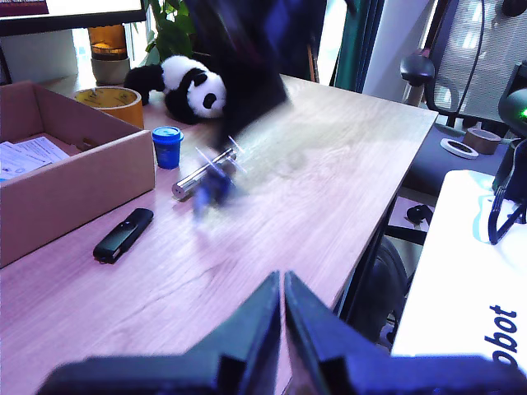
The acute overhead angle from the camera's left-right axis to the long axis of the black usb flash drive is 74°.
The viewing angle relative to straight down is 57°.
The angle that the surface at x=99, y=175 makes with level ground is 85°.
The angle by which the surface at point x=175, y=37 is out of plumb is 5°.
